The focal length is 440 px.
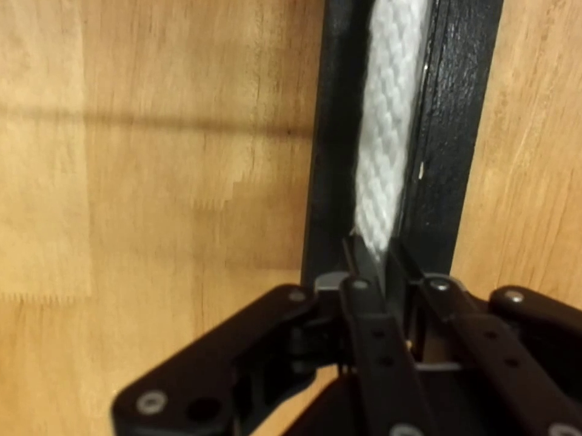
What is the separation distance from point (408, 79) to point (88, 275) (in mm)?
203

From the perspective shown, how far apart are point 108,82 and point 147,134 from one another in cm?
3.1

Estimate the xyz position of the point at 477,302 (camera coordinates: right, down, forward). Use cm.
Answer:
(5.4, 2.4, 12.8)

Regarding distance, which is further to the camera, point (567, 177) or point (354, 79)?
point (567, 177)

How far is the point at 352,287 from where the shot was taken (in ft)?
0.413

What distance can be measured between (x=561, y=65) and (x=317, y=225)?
0.160 m

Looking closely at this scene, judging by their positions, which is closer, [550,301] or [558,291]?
[550,301]

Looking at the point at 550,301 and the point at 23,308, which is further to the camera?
the point at 23,308

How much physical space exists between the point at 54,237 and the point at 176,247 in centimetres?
6.5

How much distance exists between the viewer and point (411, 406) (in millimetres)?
73

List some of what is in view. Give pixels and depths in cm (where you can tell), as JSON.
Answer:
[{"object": "bar", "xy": [454, 122], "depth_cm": 18.4}, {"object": "rope", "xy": [387, 122]}]

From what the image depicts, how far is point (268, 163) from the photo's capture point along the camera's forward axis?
241mm

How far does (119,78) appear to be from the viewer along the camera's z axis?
223 millimetres

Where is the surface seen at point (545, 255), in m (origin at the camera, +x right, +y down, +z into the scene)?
(0.155, 0.023, 0.269)

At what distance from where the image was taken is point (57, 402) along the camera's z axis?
279 mm

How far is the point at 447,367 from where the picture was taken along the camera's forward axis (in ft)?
0.315

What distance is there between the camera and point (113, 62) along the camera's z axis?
22.1cm

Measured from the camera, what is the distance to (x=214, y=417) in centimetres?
8.6
